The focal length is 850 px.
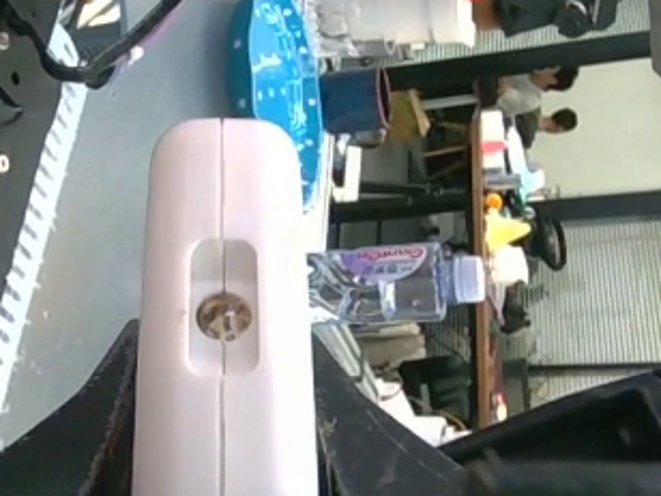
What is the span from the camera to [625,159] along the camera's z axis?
4247 millimetres

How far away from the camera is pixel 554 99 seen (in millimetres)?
4414

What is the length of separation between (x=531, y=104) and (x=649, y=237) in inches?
32.82

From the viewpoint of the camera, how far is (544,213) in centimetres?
415.9

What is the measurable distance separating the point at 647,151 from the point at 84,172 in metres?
4.160

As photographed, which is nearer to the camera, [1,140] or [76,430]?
[76,430]

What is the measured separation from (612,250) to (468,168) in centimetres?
116.2

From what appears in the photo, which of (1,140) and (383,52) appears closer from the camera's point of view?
(1,140)

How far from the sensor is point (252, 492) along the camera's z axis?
0.232ft

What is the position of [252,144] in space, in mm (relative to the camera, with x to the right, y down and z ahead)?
(-9, -11, 91)

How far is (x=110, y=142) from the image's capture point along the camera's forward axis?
0.473 meters

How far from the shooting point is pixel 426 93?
4277 millimetres

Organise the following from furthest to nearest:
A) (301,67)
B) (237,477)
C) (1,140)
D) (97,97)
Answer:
1. (301,67)
2. (97,97)
3. (1,140)
4. (237,477)

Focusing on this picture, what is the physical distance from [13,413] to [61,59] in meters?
0.184

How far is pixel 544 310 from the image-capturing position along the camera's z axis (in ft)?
13.384

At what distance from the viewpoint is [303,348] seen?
0.262 feet

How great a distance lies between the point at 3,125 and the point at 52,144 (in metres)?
0.041

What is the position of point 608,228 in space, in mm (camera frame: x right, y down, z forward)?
(1299, -92, 4119)

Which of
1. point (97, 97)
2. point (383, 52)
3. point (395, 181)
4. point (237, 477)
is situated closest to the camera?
point (237, 477)

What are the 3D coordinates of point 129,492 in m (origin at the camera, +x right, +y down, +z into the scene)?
(-0.019, 0.023, 0.078)

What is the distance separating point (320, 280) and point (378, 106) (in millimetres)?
264

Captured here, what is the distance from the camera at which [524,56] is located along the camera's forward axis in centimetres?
407.6

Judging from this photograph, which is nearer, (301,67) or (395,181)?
(301,67)
